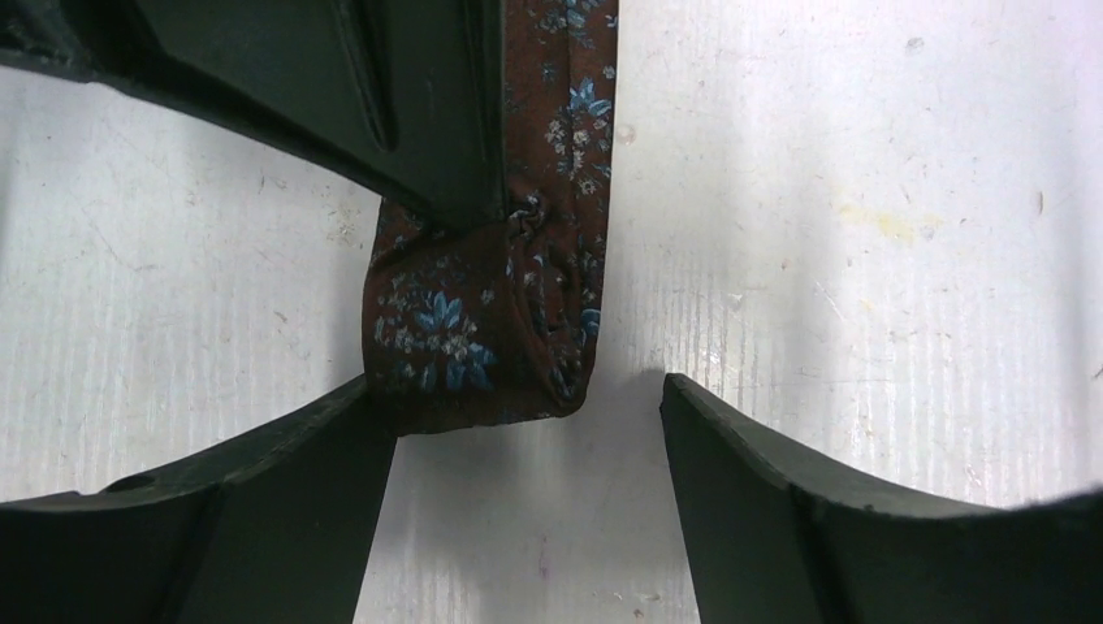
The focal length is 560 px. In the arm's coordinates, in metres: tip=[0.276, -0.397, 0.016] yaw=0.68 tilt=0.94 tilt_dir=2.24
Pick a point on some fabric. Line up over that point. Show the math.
Fabric: at (480, 298)
Spot straight below the gripper: (529, 382)
Offset right in the image ~ -0.009 m
Offset up in the image ~ 0.019 m
Image right, in the arm's axes = (cos(yaw), sin(yaw)) = (cos(0.68), sin(0.68)) = (0.778, 0.629)
Image up, in the arm's axes = (-sin(yaw), cos(yaw)) = (-0.629, 0.778)
Move = offset right * image right + offset up * image up = -0.009 * (0.778, 0.629) + 0.019 * (-0.629, 0.778) = (-0.019, 0.009) m
New position = tip + move = (0.276, -0.397) + (-0.019, 0.009) = (0.257, -0.388) m
Distance to move = sqrt((-0.019)**2 + 0.009**2) = 0.021 m
Lined up before moving (within 0.02 m)? 0.021 >= 0.02, so no
